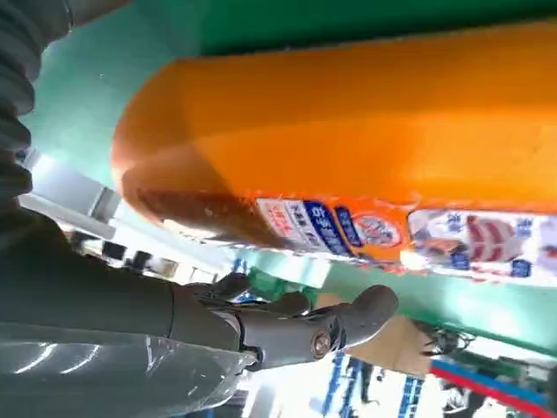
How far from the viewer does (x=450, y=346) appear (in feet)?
2.446

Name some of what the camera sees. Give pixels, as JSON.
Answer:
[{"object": "bottle", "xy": [443, 140]}]

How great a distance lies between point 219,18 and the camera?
5.35 inches

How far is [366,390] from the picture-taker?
362.5cm

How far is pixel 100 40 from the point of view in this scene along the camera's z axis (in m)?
0.177

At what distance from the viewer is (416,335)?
2.436 ft

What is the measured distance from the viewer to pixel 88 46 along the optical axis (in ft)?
0.610
